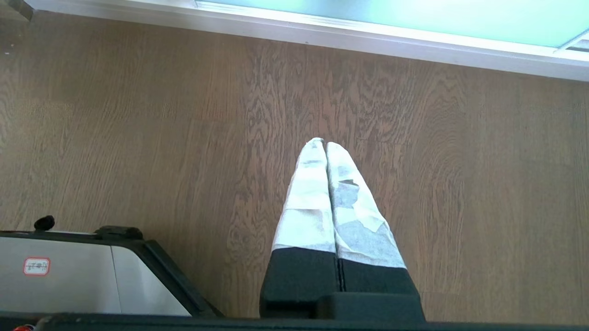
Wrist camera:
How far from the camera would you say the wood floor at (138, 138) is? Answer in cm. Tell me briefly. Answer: It's 68.2 cm away.
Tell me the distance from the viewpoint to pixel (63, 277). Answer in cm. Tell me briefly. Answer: The depth is 39.3 cm.
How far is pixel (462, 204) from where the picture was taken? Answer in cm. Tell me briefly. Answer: Roughly 69.5 cm.
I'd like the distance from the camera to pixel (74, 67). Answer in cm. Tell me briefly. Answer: 69.9 cm, roughly.
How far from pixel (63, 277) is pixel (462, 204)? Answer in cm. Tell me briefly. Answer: Roughly 77.3 cm in a straight line.
